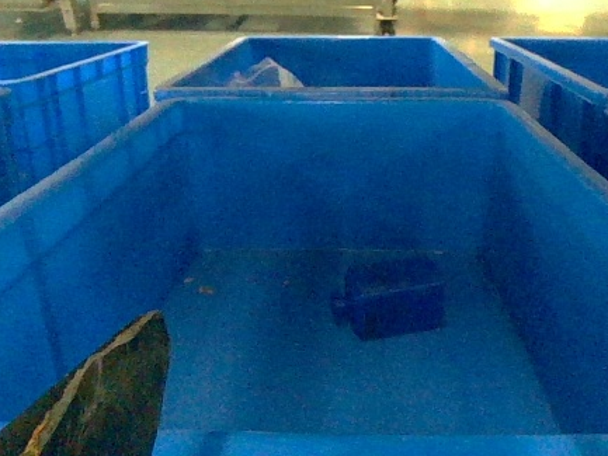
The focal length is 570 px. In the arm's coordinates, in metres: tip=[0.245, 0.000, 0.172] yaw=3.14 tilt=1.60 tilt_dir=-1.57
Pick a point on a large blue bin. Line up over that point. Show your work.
Large blue bin: pixel (58, 237)
Spot straight below the gripper: below the picture
Error right in the picture ≈ -0.165 m
Error up in the picture ≈ 0.185 m
Picture right, in the arm's axes = (cos(yaw), sin(yaw)) = (cos(3.14), sin(3.14)) = (-1.000, 0.002)
Picture up, in the arm's axes = (-sin(yaw), cos(yaw)) = (-0.002, -1.000)
Move = error right × picture right + error up × picture up = -0.165 × (-1.000, 0.002) + 0.185 × (-0.002, -1.000) = (0.165, -0.185) m
Target = tip + move = (0.245, 0.000) + (0.165, -0.185) = (0.410, -0.185) m
Distance to move = √(0.165² + (-0.185)²) = 0.248 m
Lined up to begin with (within 0.02 m)? 0.248 ≥ 0.02, so no
